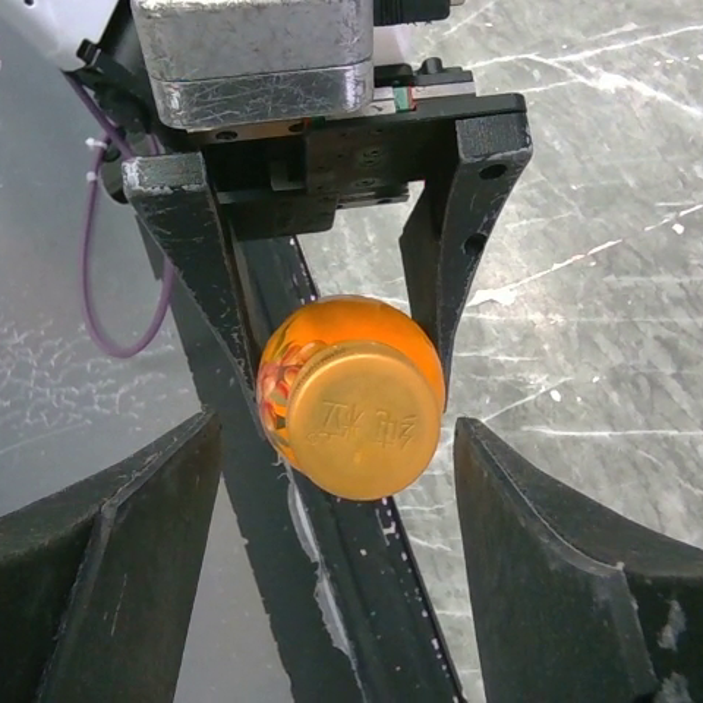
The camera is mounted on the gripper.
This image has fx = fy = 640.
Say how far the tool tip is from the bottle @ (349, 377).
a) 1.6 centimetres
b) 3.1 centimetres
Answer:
a)
